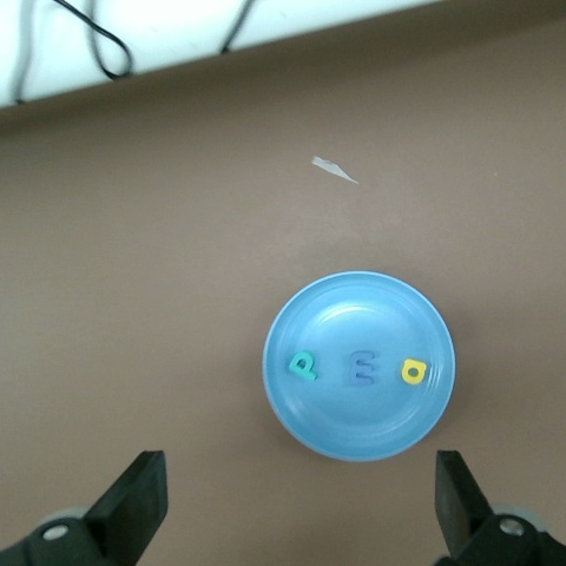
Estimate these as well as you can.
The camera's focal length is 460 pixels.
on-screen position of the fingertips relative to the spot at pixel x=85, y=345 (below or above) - below
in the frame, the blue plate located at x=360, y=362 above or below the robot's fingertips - above
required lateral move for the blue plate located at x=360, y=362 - right
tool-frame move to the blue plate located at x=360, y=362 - 4.0 cm to the right; 4.6 cm down; 32.3 cm forward
